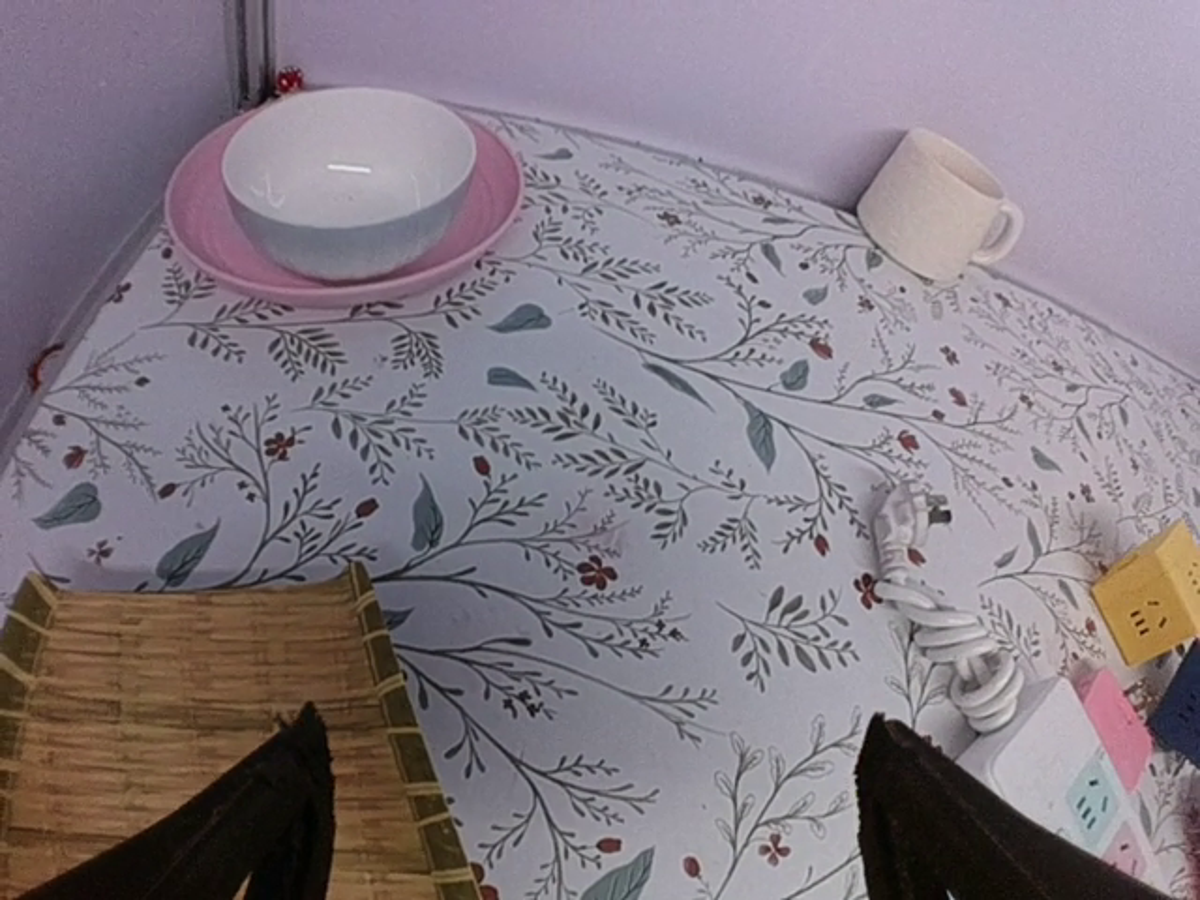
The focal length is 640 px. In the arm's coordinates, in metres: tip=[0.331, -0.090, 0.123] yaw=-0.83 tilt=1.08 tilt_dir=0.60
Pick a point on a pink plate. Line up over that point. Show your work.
Pink plate: at (201, 225)
Spot straight below the gripper: (507, 799)
Offset right in the image ≈ -0.185 m
Offset up in the image ≈ 0.237 m
Image right, in the arm's axes = (cos(yaw), sin(yaw)) = (cos(-0.83), sin(-0.83)) = (0.675, -0.738)
Image up, in the arm's axes = (-sin(yaw), cos(yaw)) = (0.738, 0.675)
Move = offset right × image right + offset up × image up = -0.185 × (0.675, -0.738) + 0.237 × (0.738, 0.675) = (0.050, 0.297) m
Target = tip + move = (0.331, -0.090) + (0.050, 0.297) = (0.381, 0.207) m
Length of the move = √(0.050² + 0.297²) = 0.301 m
Lined up already (within 0.02 m)? 0.301 ≥ 0.02, so no
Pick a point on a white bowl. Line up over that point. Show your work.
White bowl: at (347, 179)
Spot straight below the gripper: (507, 799)
Offset right in the image ≈ -0.110 m
Offset up in the image ≈ 0.266 m
Image right, in the arm's axes = (cos(yaw), sin(yaw)) = (cos(-0.83), sin(-0.83)) = (0.675, -0.738)
Image up, in the arm's axes = (-sin(yaw), cos(yaw)) = (0.738, 0.675)
Move = offset right × image right + offset up × image up = -0.110 × (0.675, -0.738) + 0.266 × (0.738, 0.675) = (0.122, 0.261) m
Target = tip + move = (0.331, -0.090) + (0.122, 0.261) = (0.453, 0.171) m
Length of the move = √(0.122² + 0.261²) = 0.288 m
Lined up already (within 0.02 m)? 0.288 ≥ 0.02, so no
